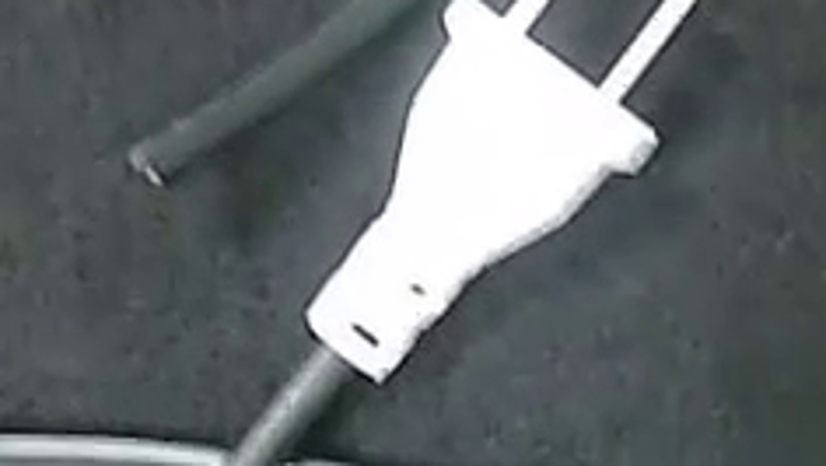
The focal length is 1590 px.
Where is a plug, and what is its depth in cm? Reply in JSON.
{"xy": [509, 134], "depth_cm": 15.9}
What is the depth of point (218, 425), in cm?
17.1
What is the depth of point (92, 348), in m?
0.174
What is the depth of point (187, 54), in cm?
17.6
